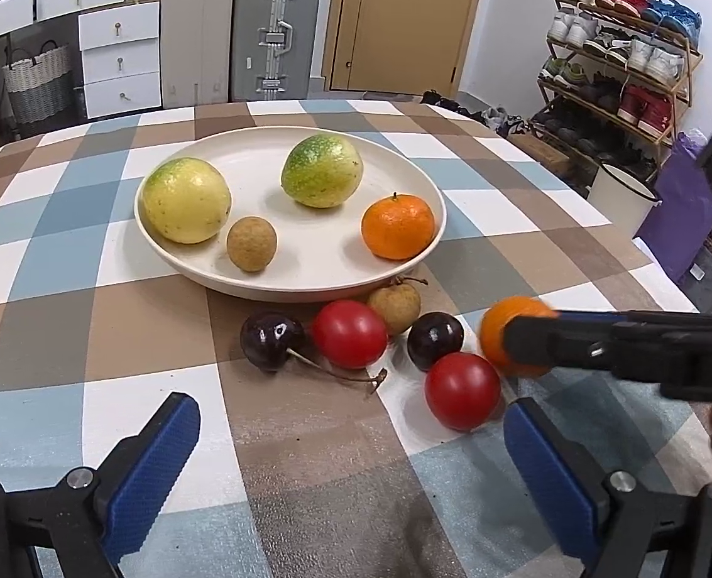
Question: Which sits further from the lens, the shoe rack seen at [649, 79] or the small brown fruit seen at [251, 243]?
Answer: The shoe rack.

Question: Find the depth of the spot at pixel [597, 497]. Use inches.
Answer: 2.4 in.

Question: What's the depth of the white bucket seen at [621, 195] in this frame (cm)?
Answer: 99.2 cm.

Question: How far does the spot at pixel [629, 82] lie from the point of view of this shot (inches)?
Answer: 41.7 in.

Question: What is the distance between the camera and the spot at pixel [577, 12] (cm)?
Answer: 112.5 cm.

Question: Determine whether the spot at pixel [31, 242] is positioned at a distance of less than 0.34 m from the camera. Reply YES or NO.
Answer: YES.

